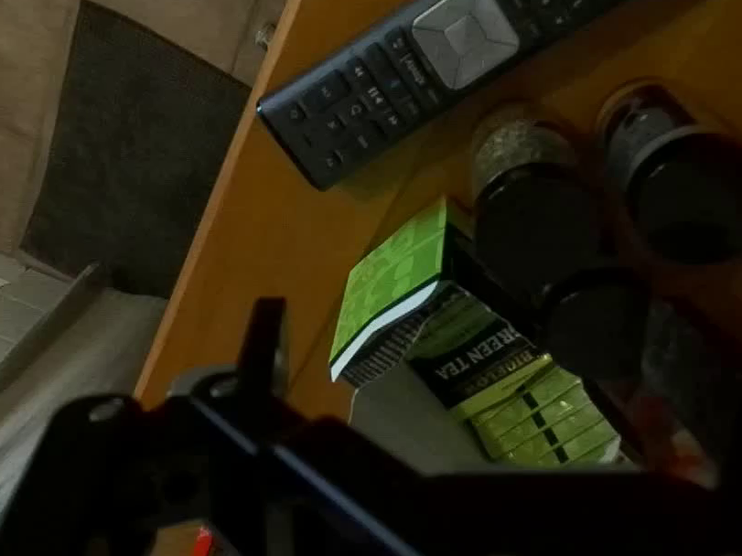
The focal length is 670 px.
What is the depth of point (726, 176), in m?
0.216
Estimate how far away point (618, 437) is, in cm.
29.3
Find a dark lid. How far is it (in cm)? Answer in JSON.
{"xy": [704, 188], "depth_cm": 21.9}
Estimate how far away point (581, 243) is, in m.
0.229
